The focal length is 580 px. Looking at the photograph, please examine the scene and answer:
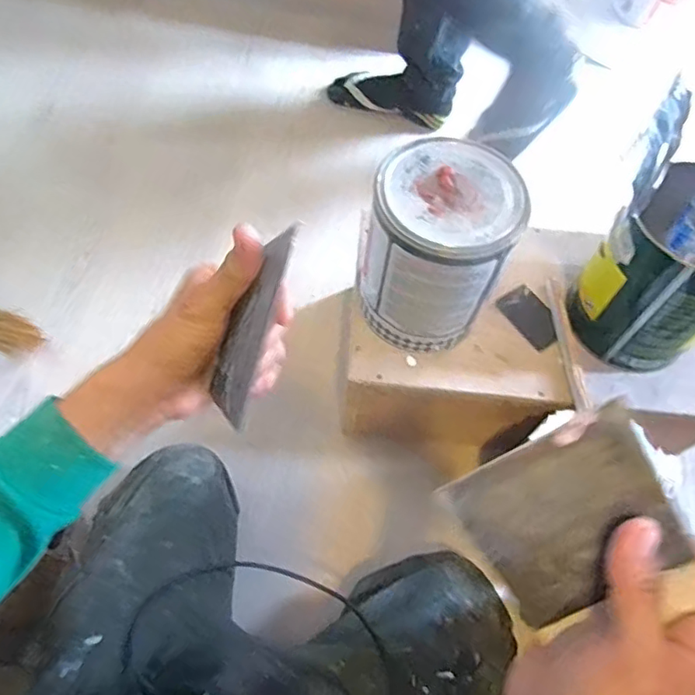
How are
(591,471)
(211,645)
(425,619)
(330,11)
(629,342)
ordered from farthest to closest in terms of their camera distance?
(330,11)
(629,342)
(425,619)
(211,645)
(591,471)

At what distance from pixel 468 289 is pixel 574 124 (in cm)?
110.9

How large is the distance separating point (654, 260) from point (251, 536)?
61.3 centimetres

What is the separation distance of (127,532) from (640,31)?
1.50 m

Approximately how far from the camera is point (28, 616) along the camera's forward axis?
68.9 cm

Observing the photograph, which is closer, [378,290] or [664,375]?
[378,290]

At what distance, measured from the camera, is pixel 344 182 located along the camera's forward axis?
1.14m

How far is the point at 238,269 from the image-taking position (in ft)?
1.07

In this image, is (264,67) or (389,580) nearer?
(389,580)

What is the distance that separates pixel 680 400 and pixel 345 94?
89.1cm

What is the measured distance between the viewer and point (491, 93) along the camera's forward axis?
1.12m

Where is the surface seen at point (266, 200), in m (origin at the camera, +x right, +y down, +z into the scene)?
(-0.159, -0.287, 1.129)

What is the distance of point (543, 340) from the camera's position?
2.460 ft

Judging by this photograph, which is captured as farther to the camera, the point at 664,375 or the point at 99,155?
the point at 99,155

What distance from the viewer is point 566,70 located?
100.2cm

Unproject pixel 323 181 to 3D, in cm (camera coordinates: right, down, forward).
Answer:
(-4.7, -32.8, 114.2)

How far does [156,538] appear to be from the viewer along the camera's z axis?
24.77 inches

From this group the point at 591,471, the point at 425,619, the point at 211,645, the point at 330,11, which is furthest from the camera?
the point at 330,11

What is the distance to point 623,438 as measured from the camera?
26.1 centimetres

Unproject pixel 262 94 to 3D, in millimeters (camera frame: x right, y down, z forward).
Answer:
(-180, -534, 1219)

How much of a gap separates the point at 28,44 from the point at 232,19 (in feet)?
1.77

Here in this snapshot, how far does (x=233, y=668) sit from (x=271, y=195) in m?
0.85

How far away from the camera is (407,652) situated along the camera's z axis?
578 mm
